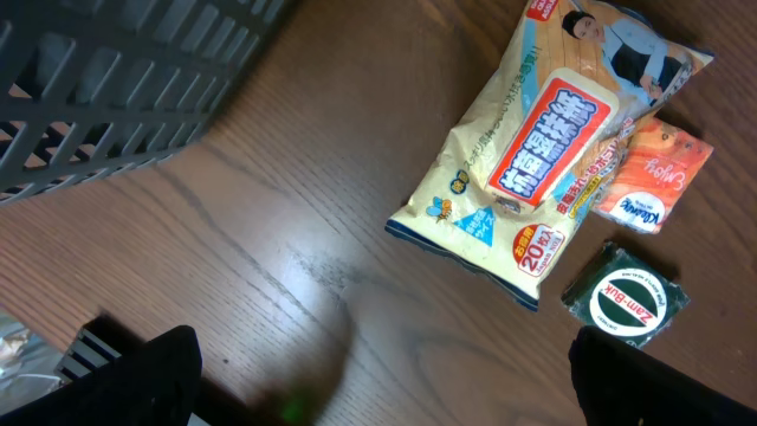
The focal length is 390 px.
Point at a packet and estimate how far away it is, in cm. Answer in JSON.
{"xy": [668, 154], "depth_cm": 26.4}
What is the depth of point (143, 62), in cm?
17.8
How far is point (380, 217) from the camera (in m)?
0.320
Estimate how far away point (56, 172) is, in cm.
17.0
